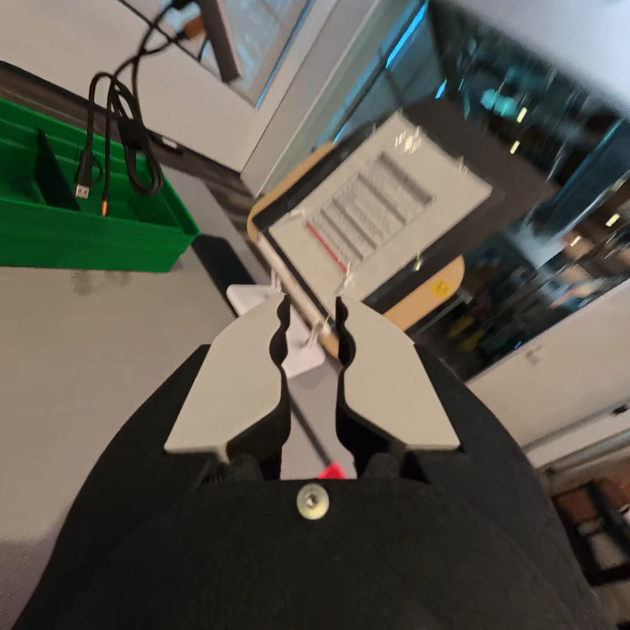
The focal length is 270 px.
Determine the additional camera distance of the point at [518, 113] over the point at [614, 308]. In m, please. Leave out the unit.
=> 0.61
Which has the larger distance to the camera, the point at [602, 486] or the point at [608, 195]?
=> point at [608, 195]
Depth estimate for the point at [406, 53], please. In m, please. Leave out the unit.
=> 3.62
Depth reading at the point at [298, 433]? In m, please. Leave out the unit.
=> 0.44
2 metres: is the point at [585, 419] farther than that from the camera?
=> yes
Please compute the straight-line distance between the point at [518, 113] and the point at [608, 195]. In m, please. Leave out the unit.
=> 1.72
